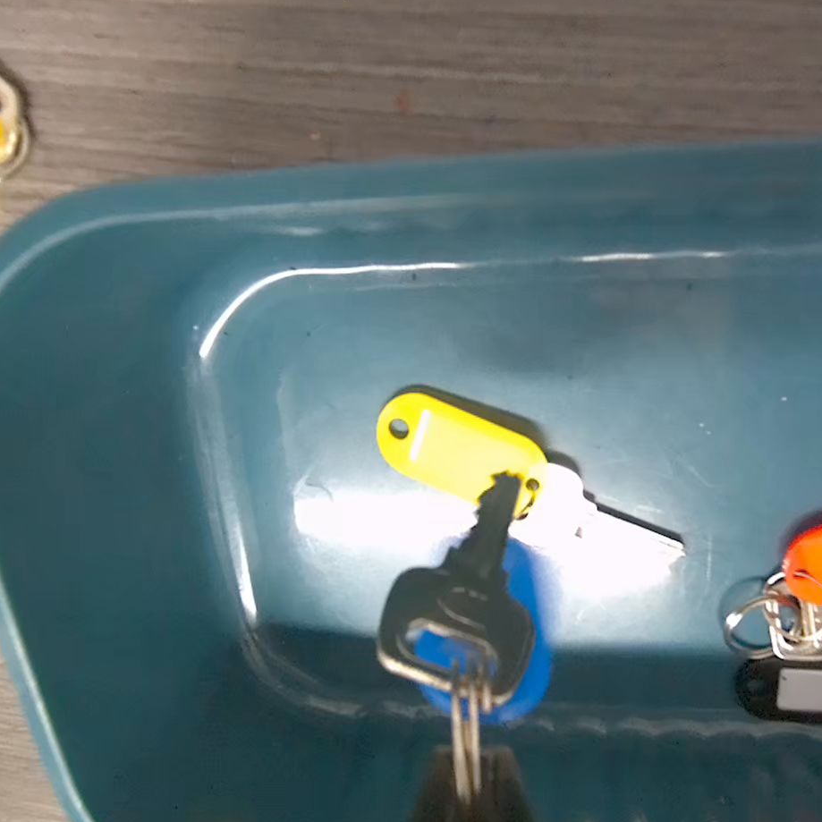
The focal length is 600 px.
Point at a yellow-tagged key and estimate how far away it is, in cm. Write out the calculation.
Location: (439, 444)
Edges: (379, 419), (538, 486)
Apparent span = sqrt((538 - 379)**2 + (486 - 419)**2) = 173 px
Real span ~ 4.6 cm
Depth = focal length * real span / apparent span = 600 * 4.6 / 173 = 16.0 cm
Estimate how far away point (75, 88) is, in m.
0.151
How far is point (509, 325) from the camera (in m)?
0.153
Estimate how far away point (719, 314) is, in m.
0.146
